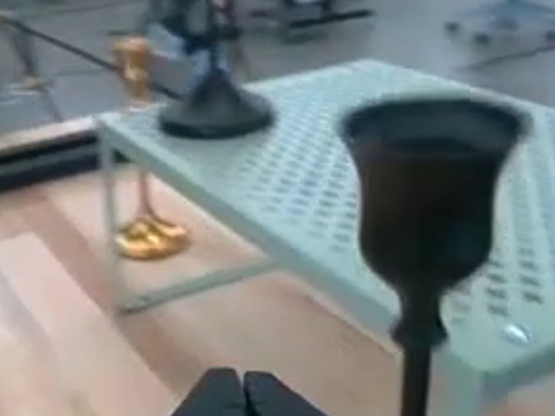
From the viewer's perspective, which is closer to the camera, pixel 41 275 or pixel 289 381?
pixel 289 381

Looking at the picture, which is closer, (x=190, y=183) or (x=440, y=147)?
(x=440, y=147)

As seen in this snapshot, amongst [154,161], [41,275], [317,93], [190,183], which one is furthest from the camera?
[41,275]

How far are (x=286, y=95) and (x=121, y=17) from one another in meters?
4.900

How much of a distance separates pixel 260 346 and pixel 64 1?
5483 mm

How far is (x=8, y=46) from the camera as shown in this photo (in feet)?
15.474

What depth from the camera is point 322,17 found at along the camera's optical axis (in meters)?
4.872

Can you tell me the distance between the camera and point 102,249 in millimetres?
605

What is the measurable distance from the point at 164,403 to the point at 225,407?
357 millimetres

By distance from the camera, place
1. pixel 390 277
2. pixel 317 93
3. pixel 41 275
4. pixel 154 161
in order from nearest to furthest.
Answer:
pixel 390 277
pixel 154 161
pixel 317 93
pixel 41 275

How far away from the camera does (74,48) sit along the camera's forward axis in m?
4.606

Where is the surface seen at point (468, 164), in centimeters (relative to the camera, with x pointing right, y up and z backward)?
(3.0, 0.7, -13.0)

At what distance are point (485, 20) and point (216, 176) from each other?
4.621 metres

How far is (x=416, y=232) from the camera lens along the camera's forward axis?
0.136m

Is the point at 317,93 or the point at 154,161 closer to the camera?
the point at 154,161

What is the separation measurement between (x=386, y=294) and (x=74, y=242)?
0.403m

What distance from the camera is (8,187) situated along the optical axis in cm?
72.3

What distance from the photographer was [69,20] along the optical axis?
202.74 inches

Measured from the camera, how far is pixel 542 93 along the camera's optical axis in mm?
3713

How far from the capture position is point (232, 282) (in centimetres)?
55.6

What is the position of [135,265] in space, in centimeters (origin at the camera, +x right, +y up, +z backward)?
(-10.9, -4.4, -57.5)

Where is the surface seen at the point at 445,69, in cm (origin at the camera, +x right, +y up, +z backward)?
(80.2, 66.8, -399.8)

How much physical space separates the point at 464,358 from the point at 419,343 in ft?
0.305
